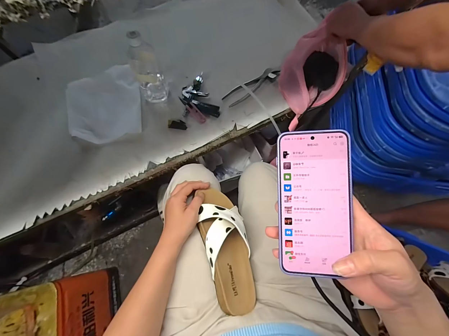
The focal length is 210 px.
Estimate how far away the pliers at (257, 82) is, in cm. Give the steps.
Edge pixels: (223, 100), (273, 69)
Actual size across the view: about 17.3 cm
Size in the image = sqrt((273 - 223)^2 + (100 - 69)^2) = 59 px
Depth = focal length * actual size / size in the image = 210 * 17.3 / 59 = 61.6 cm
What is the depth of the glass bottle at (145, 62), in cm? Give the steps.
Edge pixels: (130, 30), (160, 102)
Actual size across the view: about 19.2 cm
Size in the image = sqrt((160 - 130)^2 + (102 - 30)^2) = 78 px
Depth = focal length * actual size / size in the image = 210 * 19.2 / 78 = 51.7 cm
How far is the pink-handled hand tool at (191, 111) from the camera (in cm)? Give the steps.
Edge pixels: (179, 96), (203, 123)
Actual size across the view: about 9.7 cm
Size in the image = sqrt((203 - 179)^2 + (123 - 96)^2) = 36 px
Depth = focal length * actual size / size in the image = 210 * 9.7 / 36 = 56.6 cm
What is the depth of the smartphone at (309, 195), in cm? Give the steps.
Edge pixels: (315, 130), (319, 277)
Actual size across the view: about 16.6 cm
Size in the image = sqrt((319 - 315)^2 + (277 - 130)^2) = 147 px
Depth = focal length * actual size / size in the image = 210 * 16.6 / 147 = 23.7 cm
